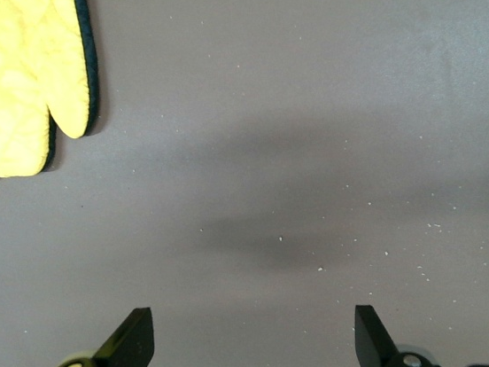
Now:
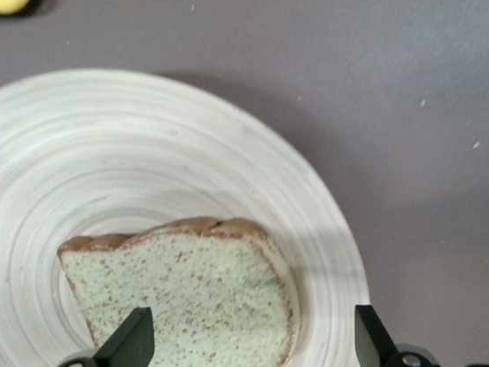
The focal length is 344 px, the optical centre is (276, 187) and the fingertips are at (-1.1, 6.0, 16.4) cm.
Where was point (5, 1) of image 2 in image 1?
[29, 171]
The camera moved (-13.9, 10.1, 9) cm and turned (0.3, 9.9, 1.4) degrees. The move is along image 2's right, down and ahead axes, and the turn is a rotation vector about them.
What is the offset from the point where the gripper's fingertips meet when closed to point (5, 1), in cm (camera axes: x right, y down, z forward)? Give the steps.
Same point in image 1: (29, 171)
Lens distortion: small
Without the rotation = (29, 171) rotated by (-0.3, -9.9, -1.4) degrees = (-75, 178)
Shift in y = 178 - 1 = 177 px
Pixels from centre = 178 - 187 = -9 px
Depth = (focal length * move down - pixels from centre * move ahead) / shift = (344 * 10.1 - (-9) * 9) / 177 = (3474.4 - (-81)) / 177 = 3555.4 / 177 = 20.1 cm
Right of the camera ~ -16.0 cm
Down from the camera ~ -11.0 cm
Offset = (right, down, depth) - fingertips = (-16.0, -11.0, 20.1) - (-1.1, 6.0, 16.4) = (-14.9, -17.0, 3.7) cm
If I closed now, would that point be between the fingertips? no
